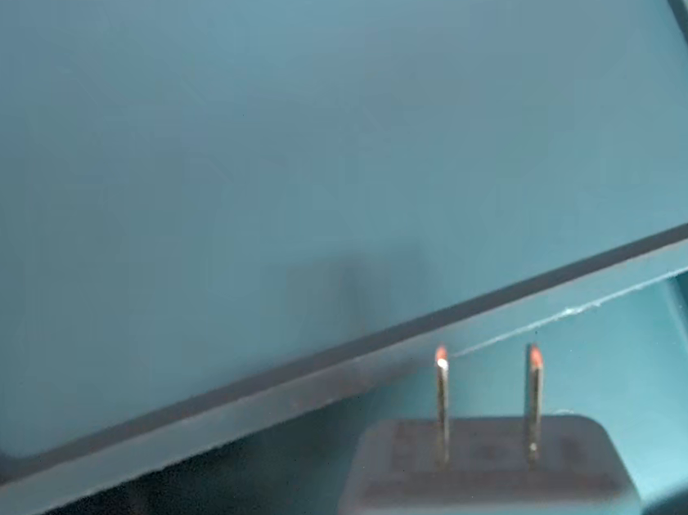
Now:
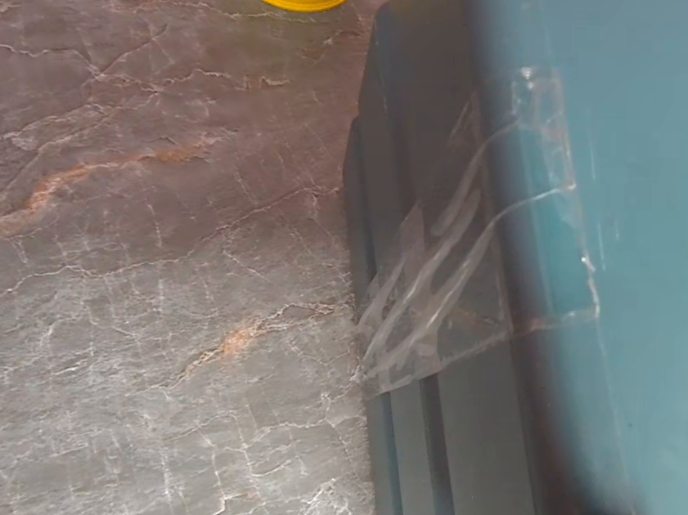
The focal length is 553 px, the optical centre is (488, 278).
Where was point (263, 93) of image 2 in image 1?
hidden
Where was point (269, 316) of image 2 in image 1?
hidden
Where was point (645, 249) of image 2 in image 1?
out of view
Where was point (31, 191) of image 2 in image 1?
out of view
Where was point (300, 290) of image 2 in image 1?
hidden
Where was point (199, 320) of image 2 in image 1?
hidden
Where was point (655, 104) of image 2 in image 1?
out of view
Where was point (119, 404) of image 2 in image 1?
out of view
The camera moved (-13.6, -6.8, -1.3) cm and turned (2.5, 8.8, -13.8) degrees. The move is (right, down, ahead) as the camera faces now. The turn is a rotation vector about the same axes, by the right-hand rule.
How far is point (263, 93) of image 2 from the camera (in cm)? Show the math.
Same point in image 1: hidden, so can't triangulate
Depth by eye ≈ 32.0 cm
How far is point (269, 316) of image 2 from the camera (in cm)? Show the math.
Same point in image 1: hidden, so can't triangulate
Depth by eye ≈ 29.4 cm
